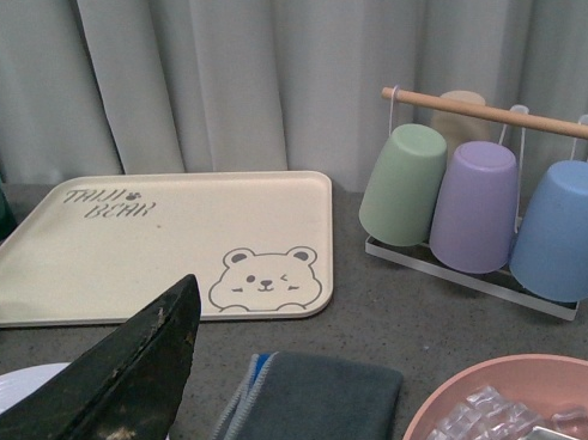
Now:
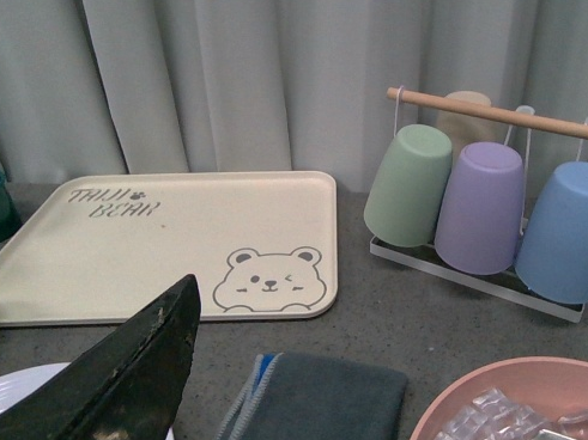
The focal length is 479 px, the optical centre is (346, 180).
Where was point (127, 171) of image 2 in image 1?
[123, 172]
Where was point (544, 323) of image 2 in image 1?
[538, 321]
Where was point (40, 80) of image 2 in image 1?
[35, 81]
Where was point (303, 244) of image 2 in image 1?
[299, 244]
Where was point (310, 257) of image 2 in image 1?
[306, 257]
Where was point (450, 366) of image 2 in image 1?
[445, 364]
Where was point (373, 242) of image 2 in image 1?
[368, 241]
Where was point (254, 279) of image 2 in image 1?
[250, 278]
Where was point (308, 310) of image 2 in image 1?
[303, 309]
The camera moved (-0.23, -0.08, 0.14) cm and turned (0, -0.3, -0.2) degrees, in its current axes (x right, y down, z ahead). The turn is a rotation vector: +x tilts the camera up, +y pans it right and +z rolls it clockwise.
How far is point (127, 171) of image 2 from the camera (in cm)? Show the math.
Same point in image 1: (123, 172)
Lens distortion: small
Corrected for the turn = (123, 172) rotated by (0, 0.3, 0.2) degrees = (126, 171)
Shift in x = 126 - 127 = -1 px, too small to triangulate
Estimated depth ≈ 67.8 cm
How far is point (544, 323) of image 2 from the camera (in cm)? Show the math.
Same point in image 1: (538, 321)
Lens distortion: small
Corrected for the turn = (538, 321) rotated by (0, 0.3, 0.2) degrees = (540, 322)
Shift in x = 540 - 544 = -4 px, too small to triangulate
Estimated depth ≈ 45.8 cm
